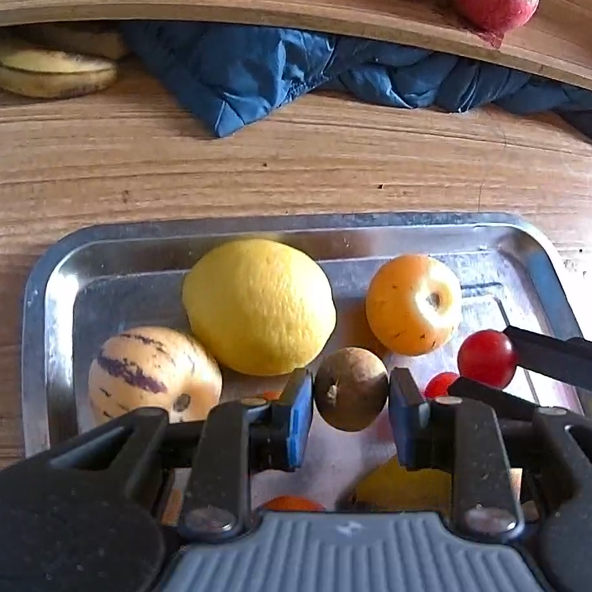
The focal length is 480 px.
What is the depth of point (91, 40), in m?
0.258
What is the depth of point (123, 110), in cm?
26.7
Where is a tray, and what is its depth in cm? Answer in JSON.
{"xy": [104, 279], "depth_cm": 21.0}
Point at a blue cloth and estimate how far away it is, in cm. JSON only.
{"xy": [225, 73], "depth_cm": 27.2}
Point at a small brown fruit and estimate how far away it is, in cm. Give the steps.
Position in the image: (351, 384)
Edges: (351, 347), (351, 431)
Span in the image = 431 - 347 = 84 px
Actual span ≈ 2.7 cm
Depth = focal length × actual span / span in the image = 480 × 2.7 / 84 = 15.4 cm
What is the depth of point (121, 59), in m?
0.286
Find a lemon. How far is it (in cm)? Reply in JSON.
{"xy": [257, 303], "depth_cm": 17.7}
